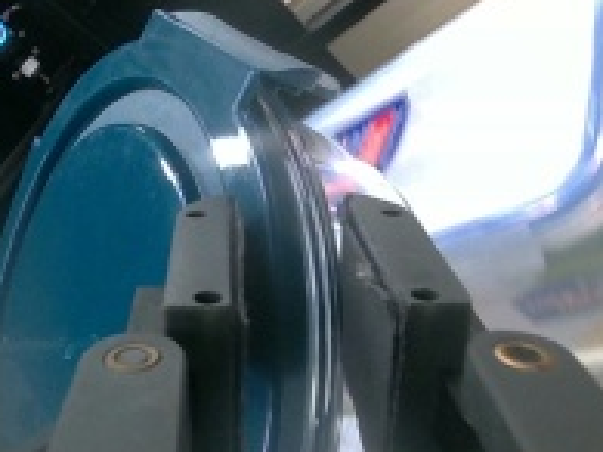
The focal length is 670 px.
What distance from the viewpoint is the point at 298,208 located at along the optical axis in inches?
4.03

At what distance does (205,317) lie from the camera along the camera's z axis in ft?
0.248

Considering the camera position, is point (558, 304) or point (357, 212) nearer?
point (357, 212)

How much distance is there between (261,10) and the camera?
1.404 meters

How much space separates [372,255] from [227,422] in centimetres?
2.7

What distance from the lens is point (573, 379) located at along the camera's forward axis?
2.66 inches

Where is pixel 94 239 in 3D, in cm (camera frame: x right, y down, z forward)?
(-6.2, 0.4, 19.7)

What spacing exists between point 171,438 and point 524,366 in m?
0.036

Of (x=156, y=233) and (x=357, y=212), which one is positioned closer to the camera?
(x=357, y=212)

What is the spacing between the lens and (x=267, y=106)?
119 mm

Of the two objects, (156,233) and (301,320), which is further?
(156,233)

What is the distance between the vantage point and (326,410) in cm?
9.5

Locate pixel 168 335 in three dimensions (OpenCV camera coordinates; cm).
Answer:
(-1.5, 1.2, 7.5)

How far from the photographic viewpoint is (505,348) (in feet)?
0.241

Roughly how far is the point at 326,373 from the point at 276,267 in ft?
0.054

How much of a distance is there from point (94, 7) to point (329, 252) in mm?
1529

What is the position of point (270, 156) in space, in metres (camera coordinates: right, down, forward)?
(-0.005, -0.012, 0.111)

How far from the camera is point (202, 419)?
0.077 m

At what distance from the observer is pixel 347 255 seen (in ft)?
0.315

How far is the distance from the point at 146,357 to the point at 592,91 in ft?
0.507

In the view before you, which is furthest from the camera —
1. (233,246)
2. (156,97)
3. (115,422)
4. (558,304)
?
(558,304)

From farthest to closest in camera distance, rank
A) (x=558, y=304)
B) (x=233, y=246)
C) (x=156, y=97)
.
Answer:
(x=558, y=304), (x=156, y=97), (x=233, y=246)

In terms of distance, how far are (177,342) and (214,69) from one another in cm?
7.7
